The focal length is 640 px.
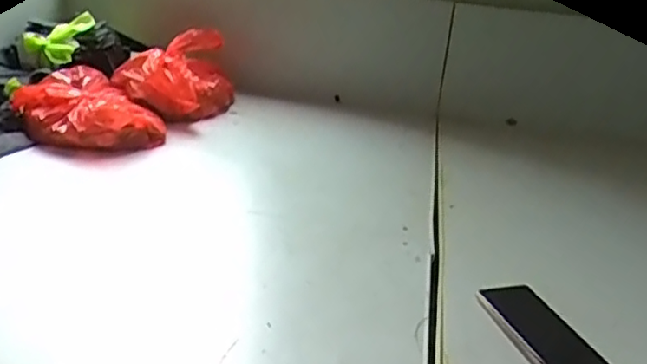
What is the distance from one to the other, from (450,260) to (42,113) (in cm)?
72.4

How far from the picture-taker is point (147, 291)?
0.72 metres

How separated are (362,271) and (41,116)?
2.083ft

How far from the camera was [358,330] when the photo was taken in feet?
2.26

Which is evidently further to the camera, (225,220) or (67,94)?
(67,94)

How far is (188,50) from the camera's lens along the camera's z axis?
1320 mm

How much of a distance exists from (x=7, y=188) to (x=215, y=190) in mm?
294

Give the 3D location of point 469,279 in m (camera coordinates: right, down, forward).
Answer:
(0.176, 0.117, 0.769)

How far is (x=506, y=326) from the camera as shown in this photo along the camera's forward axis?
2.271 ft

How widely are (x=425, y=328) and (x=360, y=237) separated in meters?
0.20

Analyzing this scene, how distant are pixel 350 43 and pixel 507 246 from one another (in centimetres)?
71.4

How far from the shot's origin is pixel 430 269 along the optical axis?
806 millimetres

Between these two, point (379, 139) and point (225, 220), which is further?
point (379, 139)

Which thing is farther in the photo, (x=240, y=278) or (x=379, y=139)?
(x=379, y=139)

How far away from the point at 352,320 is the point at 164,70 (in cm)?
69.5

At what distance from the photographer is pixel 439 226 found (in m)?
0.93

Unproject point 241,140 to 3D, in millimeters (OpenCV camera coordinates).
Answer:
(-149, -75, 1160)

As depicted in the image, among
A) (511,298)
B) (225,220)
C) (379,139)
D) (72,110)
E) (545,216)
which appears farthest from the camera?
(379,139)

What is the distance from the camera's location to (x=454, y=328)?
73.7cm

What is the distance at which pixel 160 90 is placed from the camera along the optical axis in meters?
1.18

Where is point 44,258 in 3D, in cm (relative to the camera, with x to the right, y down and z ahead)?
(-33.8, 9.3, 77.5)

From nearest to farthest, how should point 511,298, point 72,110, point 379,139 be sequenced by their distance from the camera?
point 511,298
point 72,110
point 379,139

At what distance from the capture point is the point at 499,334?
69.5 cm
